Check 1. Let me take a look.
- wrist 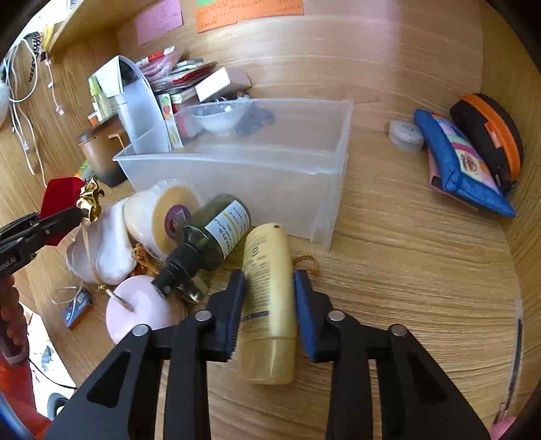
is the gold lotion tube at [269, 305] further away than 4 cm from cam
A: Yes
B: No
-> A
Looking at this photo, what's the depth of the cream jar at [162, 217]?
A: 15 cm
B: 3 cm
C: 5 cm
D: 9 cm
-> A
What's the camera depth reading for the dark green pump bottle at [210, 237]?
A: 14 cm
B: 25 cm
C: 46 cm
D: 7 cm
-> A
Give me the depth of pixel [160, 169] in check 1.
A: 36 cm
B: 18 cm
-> B
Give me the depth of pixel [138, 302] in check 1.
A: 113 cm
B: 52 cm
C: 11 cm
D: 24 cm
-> C
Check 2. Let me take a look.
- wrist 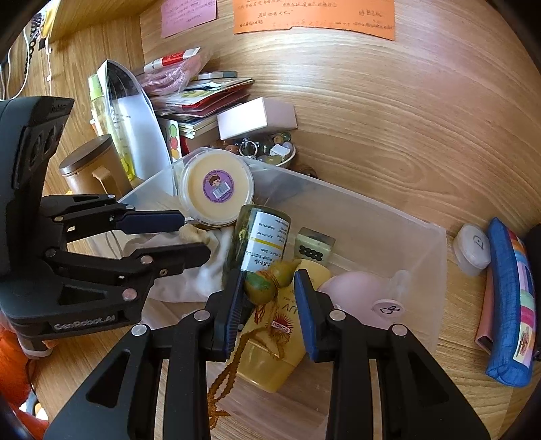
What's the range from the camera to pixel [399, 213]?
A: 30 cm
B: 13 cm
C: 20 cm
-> B
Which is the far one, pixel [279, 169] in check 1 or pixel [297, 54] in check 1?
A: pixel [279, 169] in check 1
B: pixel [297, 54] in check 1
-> B
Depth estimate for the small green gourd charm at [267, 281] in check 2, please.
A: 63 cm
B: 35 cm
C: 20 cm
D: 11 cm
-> D
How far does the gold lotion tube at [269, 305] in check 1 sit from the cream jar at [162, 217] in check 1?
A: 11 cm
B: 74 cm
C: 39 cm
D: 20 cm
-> A
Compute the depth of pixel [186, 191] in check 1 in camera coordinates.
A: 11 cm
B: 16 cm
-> B
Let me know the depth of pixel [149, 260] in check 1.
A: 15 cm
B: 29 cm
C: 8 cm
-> A
